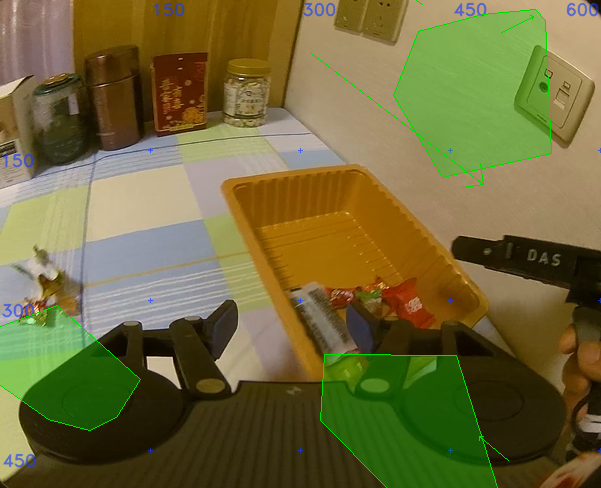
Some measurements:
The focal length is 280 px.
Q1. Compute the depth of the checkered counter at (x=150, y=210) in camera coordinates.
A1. ~356 mm

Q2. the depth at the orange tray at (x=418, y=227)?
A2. ~319 mm

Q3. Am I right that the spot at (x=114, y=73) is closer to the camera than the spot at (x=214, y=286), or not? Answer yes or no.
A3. no

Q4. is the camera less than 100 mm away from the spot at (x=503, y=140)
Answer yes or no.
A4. no

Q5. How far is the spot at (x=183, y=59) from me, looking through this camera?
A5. ~404 mm

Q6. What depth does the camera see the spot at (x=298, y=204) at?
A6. ~371 mm

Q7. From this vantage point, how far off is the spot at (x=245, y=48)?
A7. ~522 mm

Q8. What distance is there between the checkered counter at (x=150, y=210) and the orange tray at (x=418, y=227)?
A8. ~353 mm

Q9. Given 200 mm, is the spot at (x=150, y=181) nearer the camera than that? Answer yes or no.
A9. no

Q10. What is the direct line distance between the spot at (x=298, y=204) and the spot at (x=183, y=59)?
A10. ~343 mm

